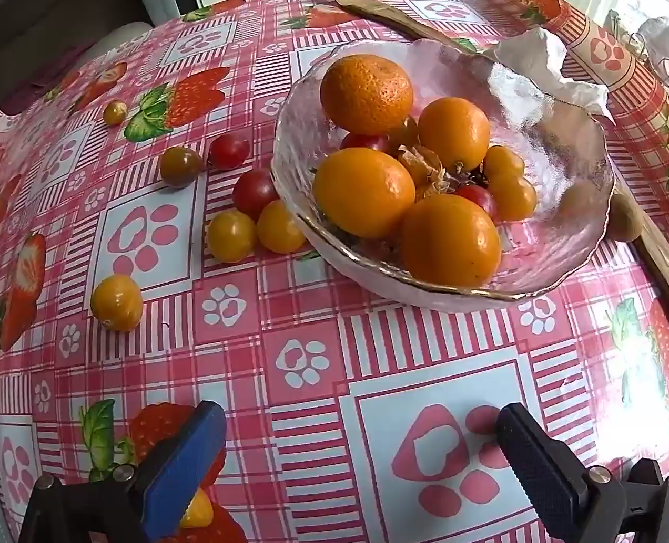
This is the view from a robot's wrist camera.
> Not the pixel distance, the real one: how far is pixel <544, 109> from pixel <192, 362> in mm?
190
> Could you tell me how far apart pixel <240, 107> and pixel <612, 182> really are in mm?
198
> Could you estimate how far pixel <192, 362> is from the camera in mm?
117
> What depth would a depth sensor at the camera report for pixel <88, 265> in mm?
143
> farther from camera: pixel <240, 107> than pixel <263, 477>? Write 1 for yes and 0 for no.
1
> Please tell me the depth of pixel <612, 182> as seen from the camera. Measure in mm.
81
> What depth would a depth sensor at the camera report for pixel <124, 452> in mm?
102
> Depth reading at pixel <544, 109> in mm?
115
